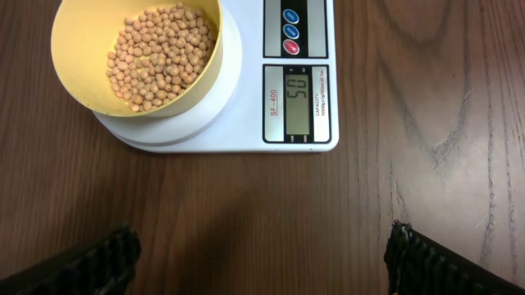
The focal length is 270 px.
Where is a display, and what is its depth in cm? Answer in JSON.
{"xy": [298, 114], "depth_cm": 21.5}
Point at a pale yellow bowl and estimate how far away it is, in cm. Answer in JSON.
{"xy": [88, 24], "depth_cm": 19.5}
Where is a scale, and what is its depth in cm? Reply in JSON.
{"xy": [265, 111], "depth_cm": 21.6}
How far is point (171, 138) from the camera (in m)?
0.211
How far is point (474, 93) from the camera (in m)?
0.219
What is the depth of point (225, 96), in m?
0.207
